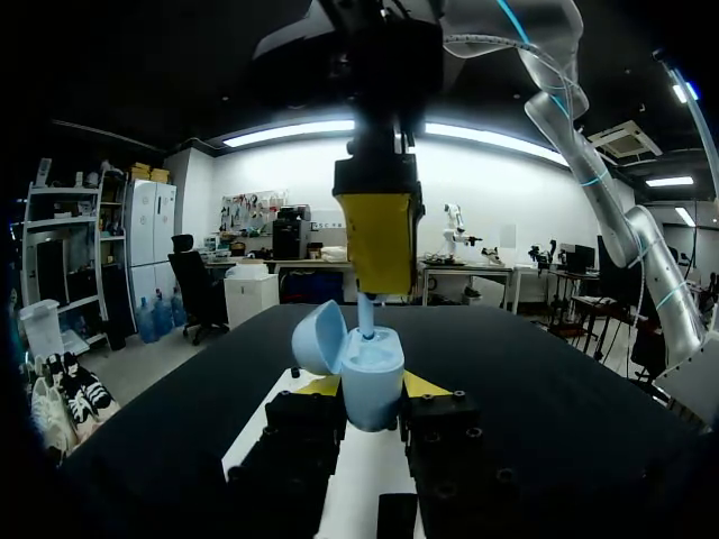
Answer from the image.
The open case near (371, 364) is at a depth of 9.2 cm.
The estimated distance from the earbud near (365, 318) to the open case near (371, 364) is 2.1 cm.
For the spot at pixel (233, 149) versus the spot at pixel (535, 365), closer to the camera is the spot at pixel (535, 365).
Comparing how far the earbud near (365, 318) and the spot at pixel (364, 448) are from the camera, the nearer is the earbud near (365, 318).
